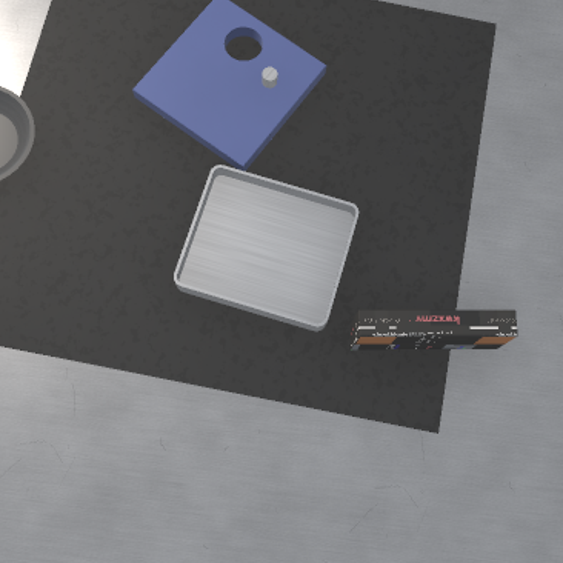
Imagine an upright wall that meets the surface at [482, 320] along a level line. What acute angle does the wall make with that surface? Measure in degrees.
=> 90
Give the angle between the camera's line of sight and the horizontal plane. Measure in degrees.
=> 74
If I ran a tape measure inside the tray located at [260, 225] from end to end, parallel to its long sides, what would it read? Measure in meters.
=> 0.104
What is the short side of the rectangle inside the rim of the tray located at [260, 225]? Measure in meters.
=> 0.088
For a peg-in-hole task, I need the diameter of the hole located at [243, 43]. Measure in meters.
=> 0.029
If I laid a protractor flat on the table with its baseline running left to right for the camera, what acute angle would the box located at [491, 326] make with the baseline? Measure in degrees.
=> 0
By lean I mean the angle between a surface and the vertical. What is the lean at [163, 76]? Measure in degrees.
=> 90
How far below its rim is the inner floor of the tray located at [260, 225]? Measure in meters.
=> 0.013
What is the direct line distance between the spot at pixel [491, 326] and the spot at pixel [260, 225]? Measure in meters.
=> 0.173
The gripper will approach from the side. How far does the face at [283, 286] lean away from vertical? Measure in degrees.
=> 90
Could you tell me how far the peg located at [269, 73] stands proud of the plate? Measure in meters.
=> 0.010
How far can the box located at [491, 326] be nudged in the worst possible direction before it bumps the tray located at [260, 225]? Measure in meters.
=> 0.016
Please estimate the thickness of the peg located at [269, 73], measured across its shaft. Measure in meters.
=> 0.011
